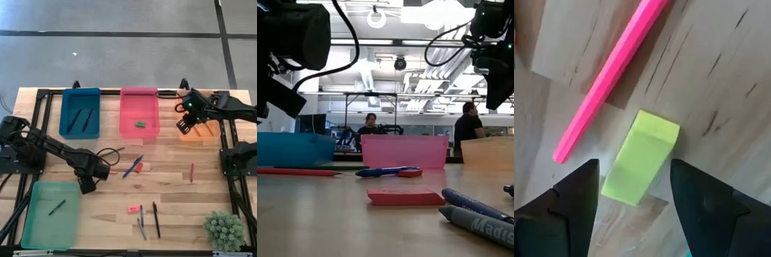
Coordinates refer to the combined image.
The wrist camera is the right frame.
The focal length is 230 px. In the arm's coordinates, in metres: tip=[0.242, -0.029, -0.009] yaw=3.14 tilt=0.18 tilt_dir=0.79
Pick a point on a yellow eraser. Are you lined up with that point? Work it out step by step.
Yellow eraser: pixel (640, 157)
Going straight down, the gripper lands at: (639, 169)
Offset right in the picture ≈ 0.001 m
Offset up in the picture ≈ 0.007 m
Picture right, in the arm's axes = (cos(yaw), sin(yaw)) = (cos(3.14), sin(3.14)) = (-1.000, 0.002)
Picture up, in the arm's axes = (-sin(yaw), cos(yaw)) = (-0.002, -1.000)
Move = offset right × picture right + offset up × picture up = 0.001 × (-1.000, 0.002) + 0.007 × (-0.002, -1.000) = (-0.001, -0.007) m
New position = tip + move = (0.242, -0.029) + (-0.001, -0.007) = (0.241, -0.036) m
Distance to move = √((-0.001)² + (-0.007)²) = 0.007 m
Lined up (within 0.02 m)? 0.007 < 0.02, so yes
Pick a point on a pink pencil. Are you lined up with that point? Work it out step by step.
Pink pencil: pixel (610, 75)
Going straight down, the gripper lands at: (639, 169)
Offset right in the picture ≈ -0.013 m
Offset up in the picture ≈ 0.045 m
Picture right, in the arm's axes = (cos(yaw), sin(yaw)) = (cos(3.14), sin(3.14)) = (-1.000, 0.002)
Picture up, in the arm's axes = (-sin(yaw), cos(yaw)) = (-0.002, -1.000)
Move = offset right × picture right + offset up × picture up = -0.013 × (-1.000, 0.002) + 0.045 × (-0.002, -1.000) = (0.013, -0.045) m
New position = tip + move = (0.242, -0.029) + (0.013, -0.045) = (0.255, -0.074) m
Distance to move = √(0.013² + (-0.045)²) = 0.047 m
Lined up (within 0.02 m)? 0.047 ≥ 0.02, so no
